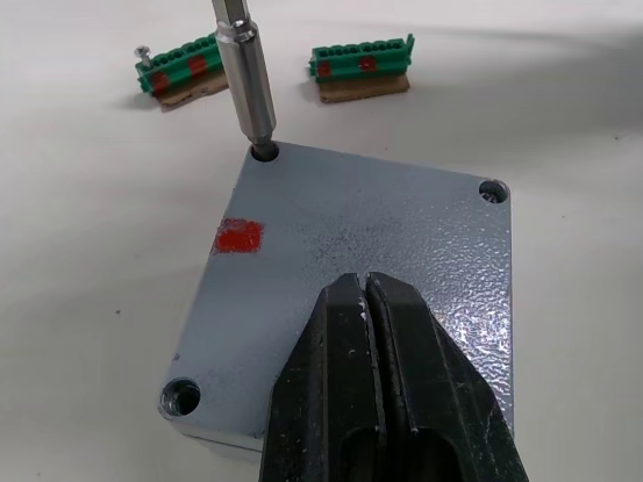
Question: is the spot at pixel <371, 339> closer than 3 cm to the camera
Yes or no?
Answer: no

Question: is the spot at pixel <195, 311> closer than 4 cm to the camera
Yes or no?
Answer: no

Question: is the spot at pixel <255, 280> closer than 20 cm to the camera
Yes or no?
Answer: yes

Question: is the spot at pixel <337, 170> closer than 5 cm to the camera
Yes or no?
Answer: no

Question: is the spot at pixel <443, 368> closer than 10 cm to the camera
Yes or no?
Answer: yes

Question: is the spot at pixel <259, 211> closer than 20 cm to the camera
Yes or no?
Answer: yes

